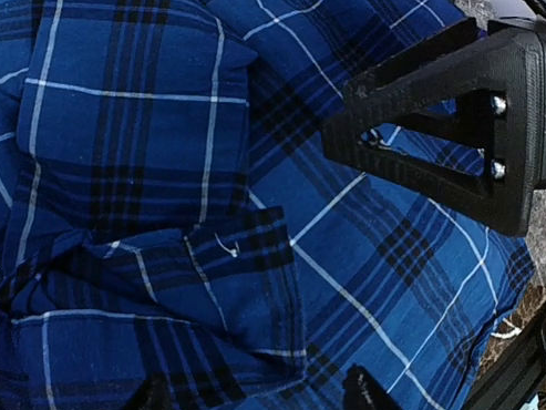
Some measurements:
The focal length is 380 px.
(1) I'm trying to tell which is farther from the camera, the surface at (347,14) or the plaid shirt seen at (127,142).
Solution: surface at (347,14)
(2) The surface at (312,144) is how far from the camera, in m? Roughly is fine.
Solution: 0.25
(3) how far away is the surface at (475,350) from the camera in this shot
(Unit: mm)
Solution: 279
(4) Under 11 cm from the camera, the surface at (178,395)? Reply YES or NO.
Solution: NO
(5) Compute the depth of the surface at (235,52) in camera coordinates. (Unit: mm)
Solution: 221
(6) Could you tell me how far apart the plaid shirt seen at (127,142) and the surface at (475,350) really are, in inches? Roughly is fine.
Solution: 12
